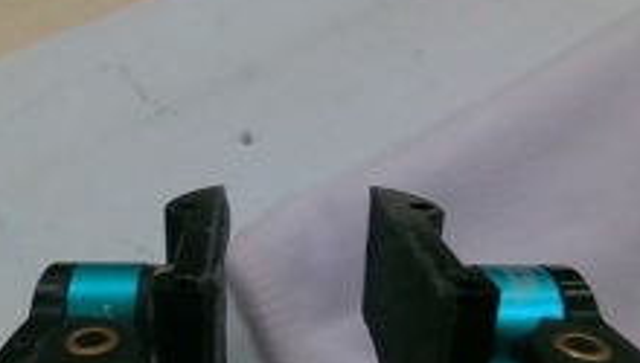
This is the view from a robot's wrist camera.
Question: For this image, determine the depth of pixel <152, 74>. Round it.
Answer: Its depth is about 0.25 m.

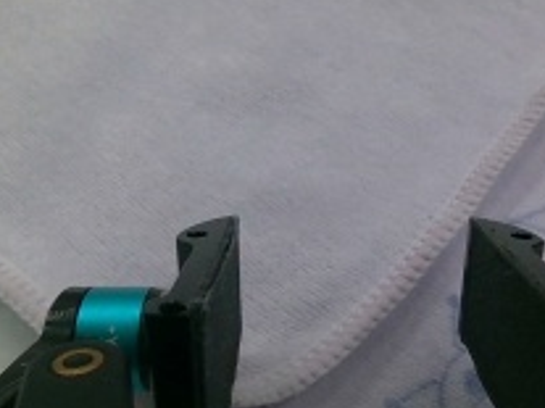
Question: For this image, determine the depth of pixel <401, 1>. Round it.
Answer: Its depth is about 0.18 m.

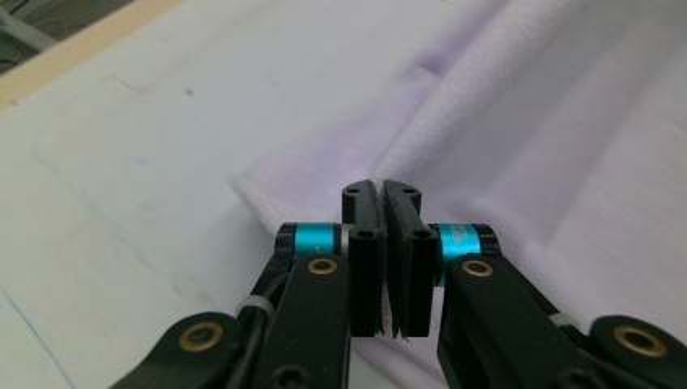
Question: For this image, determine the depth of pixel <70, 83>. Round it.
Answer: Its depth is about 0.25 m.

